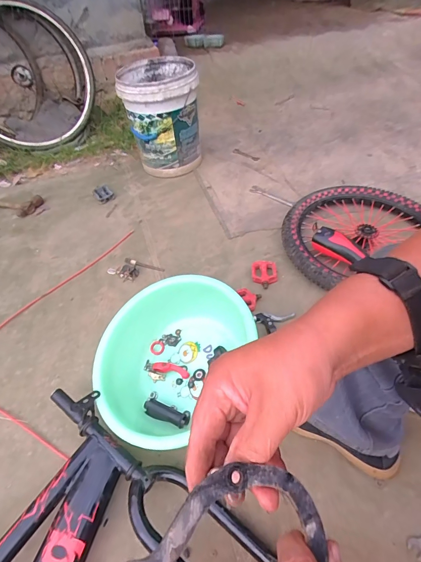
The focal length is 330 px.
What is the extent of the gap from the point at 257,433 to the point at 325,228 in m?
0.862

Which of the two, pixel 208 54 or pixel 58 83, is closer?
pixel 58 83

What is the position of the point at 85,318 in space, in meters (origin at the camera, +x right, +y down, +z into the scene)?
(-0.353, 0.106, 0.919)

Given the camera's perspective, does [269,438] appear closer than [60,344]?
Yes

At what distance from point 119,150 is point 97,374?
1.221 m

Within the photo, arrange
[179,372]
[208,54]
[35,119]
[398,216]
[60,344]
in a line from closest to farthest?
[179,372] → [60,344] → [398,216] → [35,119] → [208,54]

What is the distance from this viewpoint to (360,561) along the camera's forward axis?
559mm

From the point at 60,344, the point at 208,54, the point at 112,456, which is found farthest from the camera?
the point at 208,54

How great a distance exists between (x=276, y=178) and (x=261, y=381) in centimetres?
124.4

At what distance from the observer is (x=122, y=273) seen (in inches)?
40.32

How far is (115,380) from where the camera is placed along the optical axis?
717 millimetres

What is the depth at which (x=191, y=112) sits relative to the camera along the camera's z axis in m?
1.281

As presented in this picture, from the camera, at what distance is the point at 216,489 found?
19.1 cm

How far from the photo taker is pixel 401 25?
5.863 ft

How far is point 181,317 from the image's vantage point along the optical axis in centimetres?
82.1

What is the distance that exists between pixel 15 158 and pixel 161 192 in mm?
758

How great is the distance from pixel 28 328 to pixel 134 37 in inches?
66.89

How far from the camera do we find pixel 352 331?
0.784ft

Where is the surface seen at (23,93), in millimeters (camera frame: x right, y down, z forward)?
(-910, -910, 1590)

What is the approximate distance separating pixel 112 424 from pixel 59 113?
1.670m

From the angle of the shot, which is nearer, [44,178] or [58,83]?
[44,178]

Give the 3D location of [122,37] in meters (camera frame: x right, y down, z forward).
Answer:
(-0.475, -1.321, 1.773)

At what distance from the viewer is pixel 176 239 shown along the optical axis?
114.2cm
